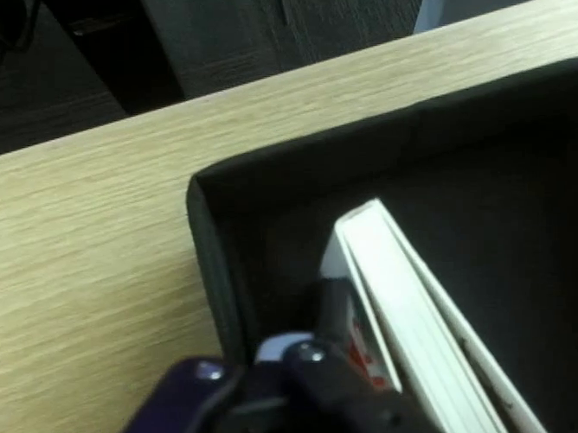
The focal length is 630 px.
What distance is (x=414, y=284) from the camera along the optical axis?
15.6cm

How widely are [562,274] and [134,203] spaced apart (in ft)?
0.589

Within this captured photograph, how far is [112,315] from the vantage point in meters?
0.262

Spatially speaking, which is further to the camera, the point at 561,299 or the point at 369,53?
the point at 369,53

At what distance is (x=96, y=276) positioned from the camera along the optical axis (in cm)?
26.5

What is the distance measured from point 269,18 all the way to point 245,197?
1.022 metres

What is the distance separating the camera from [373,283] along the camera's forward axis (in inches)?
6.09

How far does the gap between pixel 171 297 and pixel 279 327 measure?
4.5cm

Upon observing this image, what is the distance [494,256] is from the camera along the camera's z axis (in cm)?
25.5

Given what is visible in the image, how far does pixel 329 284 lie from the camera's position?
15.7 cm

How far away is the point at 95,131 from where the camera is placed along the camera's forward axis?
279 mm

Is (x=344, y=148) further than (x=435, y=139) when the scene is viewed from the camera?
No

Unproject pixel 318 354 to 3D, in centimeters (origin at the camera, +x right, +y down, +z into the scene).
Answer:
(0.6, 2.7, 12.1)

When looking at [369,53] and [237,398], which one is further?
[369,53]

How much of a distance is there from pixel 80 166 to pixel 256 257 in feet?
0.272

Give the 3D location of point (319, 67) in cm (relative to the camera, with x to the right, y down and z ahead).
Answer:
(1.4, -6.5, 28.1)

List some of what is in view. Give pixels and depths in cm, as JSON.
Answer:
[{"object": "book", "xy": [411, 312], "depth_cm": 15.1}]

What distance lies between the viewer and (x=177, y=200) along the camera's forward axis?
271mm
